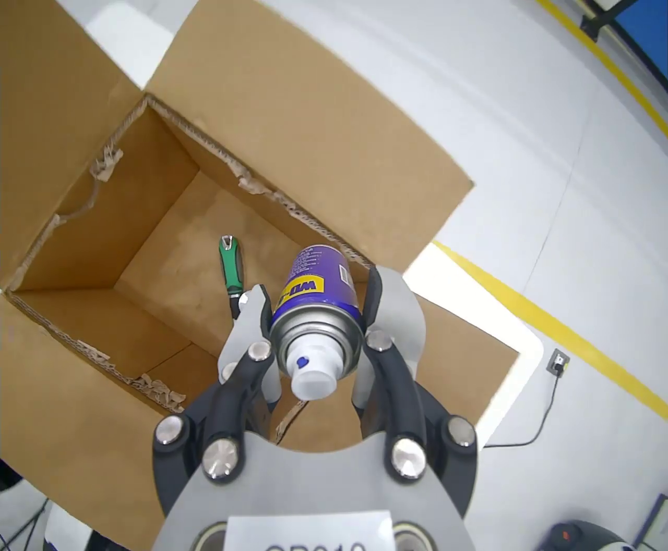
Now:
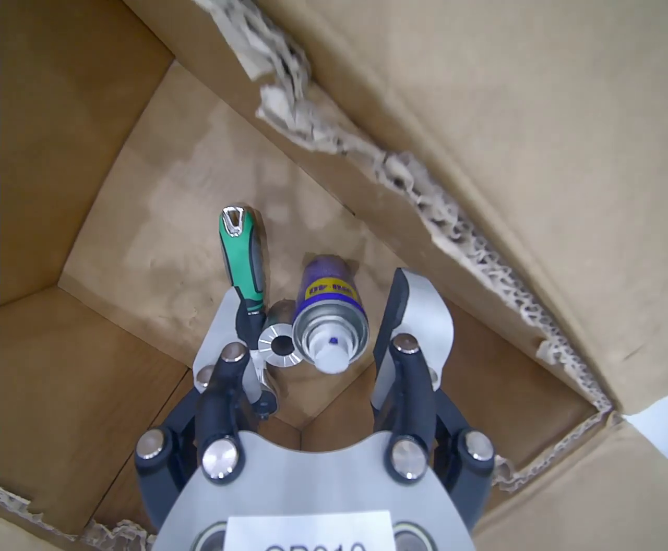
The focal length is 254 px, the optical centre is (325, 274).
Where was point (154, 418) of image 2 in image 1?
[173, 354]
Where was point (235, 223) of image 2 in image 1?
[227, 243]
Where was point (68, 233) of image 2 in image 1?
[132, 253]
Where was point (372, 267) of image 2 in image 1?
hidden
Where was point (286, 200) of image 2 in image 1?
[254, 232]
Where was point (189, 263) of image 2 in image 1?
[198, 270]
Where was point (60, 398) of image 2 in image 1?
[123, 331]
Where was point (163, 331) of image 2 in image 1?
[178, 315]
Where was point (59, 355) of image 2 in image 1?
[120, 315]
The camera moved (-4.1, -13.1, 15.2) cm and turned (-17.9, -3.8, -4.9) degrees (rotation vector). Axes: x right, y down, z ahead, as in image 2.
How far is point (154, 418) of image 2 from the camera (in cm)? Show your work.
Match in image 1: (173, 354)
Lens distortion: small
With the camera's turn undone = (173, 354) rotated by (17.9, 3.8, 4.9) degrees = (198, 259)
Parallax in y = 259 − 418 = -159 px
Pixels from centre = 259 − 274 = -15 px
Depth = (focal length × move down − pixels from centre × move ahead) ÷ parallax = (254 × (-13.1) − (-15) × 15.2) ÷ (-159) = (-3327.4 − (-228)) ÷ (-159) = -3099.4 ÷ (-159) = 19.5 cm
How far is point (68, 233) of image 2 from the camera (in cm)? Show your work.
Match in image 1: (132, 253)
Lens distortion: too large to triangulate
Depth by eye ≈ 18.9 cm
